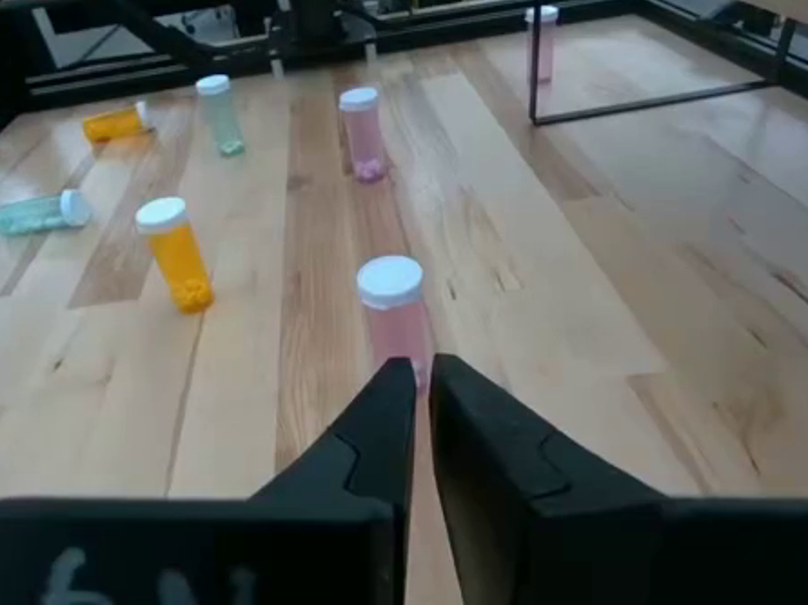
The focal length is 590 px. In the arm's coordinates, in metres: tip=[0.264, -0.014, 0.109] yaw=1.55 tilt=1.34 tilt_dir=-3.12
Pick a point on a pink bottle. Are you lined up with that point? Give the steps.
Pink bottle: at (391, 322)
Going straight down, the gripper lands: below the image
Offset right in the image ≈ -0.011 m
Offset up in the image ≈ 0.104 m
Image right, in the arm's axes = (cos(yaw), sin(yaw)) = (cos(1.55), sin(1.55)) = (0.021, 1.000)
Image up, in the arm's axes = (-sin(yaw), cos(yaw)) = (-1.000, 0.021)
Move = offset right × image right + offset up × image up = -0.011 × (0.021, 1.000) + 0.104 × (-1.000, 0.021) = (-0.104, -0.009) m
New position = tip + move = (0.264, -0.014) + (-0.104, -0.009) = (0.160, -0.023) m
Length of the move = √((-0.104)² + (-0.009)²) = 0.104 m
Lined up (within 0.02 m)? 0.104 ≥ 0.02, so no
